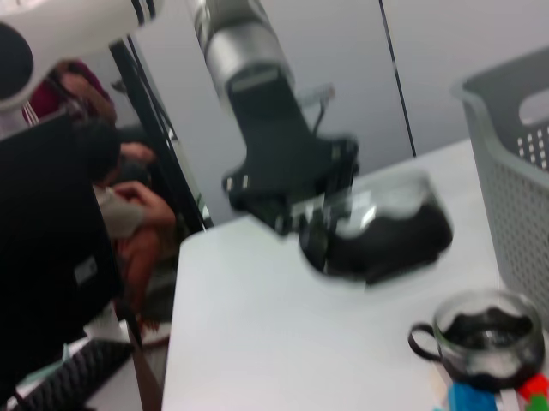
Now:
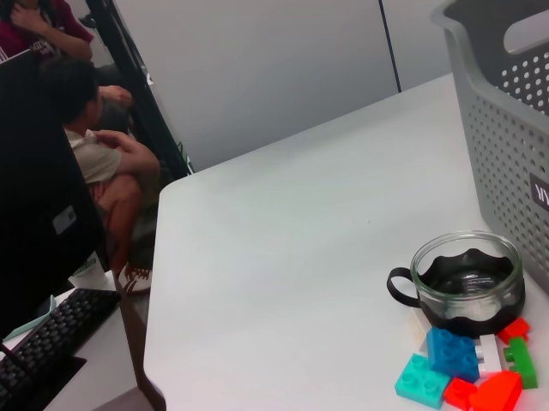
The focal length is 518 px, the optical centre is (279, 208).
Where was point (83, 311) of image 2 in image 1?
[96, 361]
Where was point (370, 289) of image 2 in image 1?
[390, 345]
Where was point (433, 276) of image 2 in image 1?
[454, 332]
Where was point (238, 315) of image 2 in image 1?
[260, 366]
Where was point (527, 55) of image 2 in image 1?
[541, 126]
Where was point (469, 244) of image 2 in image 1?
[489, 302]
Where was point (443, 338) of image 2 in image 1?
[464, 393]
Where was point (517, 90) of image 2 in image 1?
[532, 158]
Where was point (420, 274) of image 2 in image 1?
[442, 330]
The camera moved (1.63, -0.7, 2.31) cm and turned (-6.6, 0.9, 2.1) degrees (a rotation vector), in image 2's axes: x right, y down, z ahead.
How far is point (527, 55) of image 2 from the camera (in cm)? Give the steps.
In image 1: (541, 126)
Lens distortion: small
Without the rotation = (541, 126) rotated by (6.6, -0.9, -2.1) degrees = (533, 55)
Parallax in x = 533 - 527 = 6 px, too small to triangulate
Depth by eye ≈ 44.8 cm
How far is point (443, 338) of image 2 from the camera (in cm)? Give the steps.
In image 1: (464, 393)
Lens distortion: small
Without the rotation = (464, 393) rotated by (6.6, -0.9, -2.1) degrees = (454, 321)
Parallax in y = 321 - 338 = -17 px
Pixels from centre = 321 - 208 = 113 px
Depth = (focal length * move down - pixels from centre * move ahead) / parallax = (518 * (-0.7) - 113 * 2.31) / (-17) = (-362.6 - 261.03) / (-17) = -623.63 / (-17) = 36.7 cm
